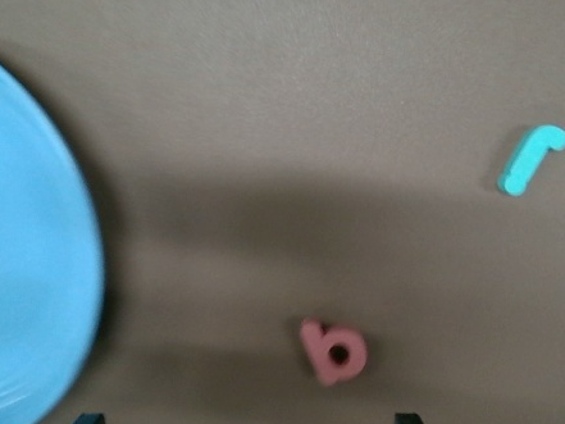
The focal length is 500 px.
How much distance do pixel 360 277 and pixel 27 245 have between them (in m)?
0.150

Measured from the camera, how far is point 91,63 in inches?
8.37

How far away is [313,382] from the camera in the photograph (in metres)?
0.237

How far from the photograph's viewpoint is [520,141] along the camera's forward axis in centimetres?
21.3

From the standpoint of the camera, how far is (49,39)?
0.211 metres

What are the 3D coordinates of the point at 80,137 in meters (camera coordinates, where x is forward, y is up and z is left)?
(0.218, 0.032, 0.088)

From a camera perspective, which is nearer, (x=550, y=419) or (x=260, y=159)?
(x=260, y=159)

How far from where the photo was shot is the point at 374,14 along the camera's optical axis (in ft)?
0.684

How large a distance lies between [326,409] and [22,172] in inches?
6.96

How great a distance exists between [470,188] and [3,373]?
229 millimetres

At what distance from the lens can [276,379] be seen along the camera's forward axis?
23.7 cm

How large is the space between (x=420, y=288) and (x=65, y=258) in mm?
159

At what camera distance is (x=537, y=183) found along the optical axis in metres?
0.219

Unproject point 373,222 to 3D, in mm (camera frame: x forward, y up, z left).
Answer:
(223, -5, -41)

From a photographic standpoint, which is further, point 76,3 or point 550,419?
point 550,419

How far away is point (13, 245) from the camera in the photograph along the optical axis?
218mm

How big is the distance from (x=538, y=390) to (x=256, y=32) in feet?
0.697

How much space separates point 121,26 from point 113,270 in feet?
0.350

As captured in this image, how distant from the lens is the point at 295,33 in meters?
0.210

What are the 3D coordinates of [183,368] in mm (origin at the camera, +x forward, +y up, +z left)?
(236, -76, 48)
